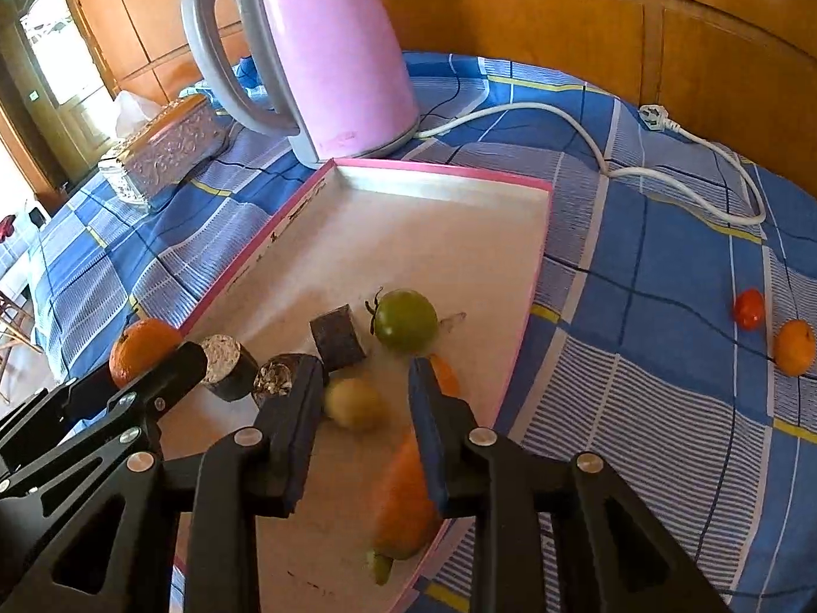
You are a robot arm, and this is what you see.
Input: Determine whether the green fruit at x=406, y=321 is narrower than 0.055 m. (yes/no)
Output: yes
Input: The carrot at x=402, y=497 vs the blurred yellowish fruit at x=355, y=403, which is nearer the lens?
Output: the carrot
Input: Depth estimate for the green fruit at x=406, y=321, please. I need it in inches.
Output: about 7.1 in
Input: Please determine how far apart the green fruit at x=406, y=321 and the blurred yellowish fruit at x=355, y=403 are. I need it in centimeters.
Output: about 4.9 cm
